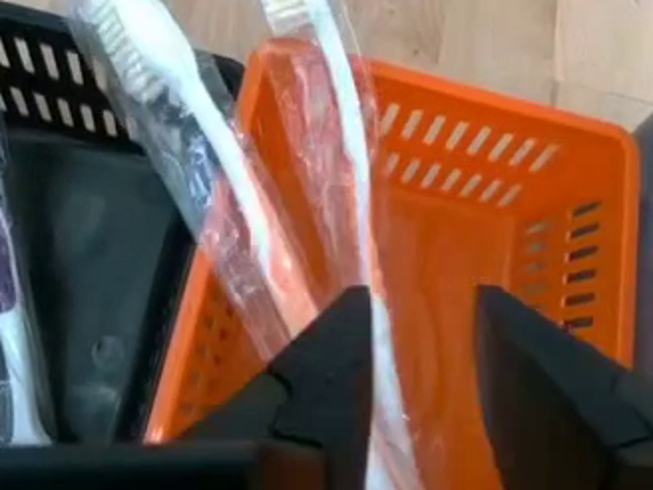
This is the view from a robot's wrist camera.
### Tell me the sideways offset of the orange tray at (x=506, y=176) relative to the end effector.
right 37 millimeters

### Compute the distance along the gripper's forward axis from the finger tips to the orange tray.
100 millimeters

